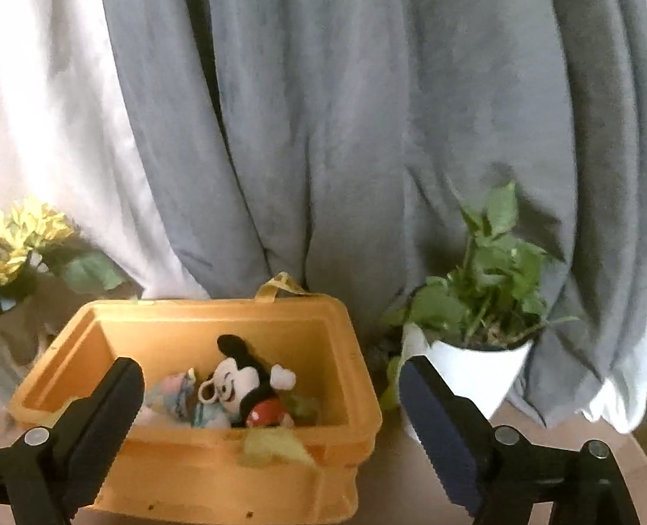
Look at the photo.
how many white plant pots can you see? just one
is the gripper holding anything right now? no, its jaws are open and there's nothing gripped between them.
distance from camera to the surface at [114, 25]? around 330 mm
what is distance of the pastel soft toy at [173, 393] to the camera around 357 mm
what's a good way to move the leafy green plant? grip it by the pot and keep it upright so the leaves don't get crushed and the soil doesn't spill.
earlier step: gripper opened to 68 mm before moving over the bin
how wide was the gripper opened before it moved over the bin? it was opened to 68 mm.
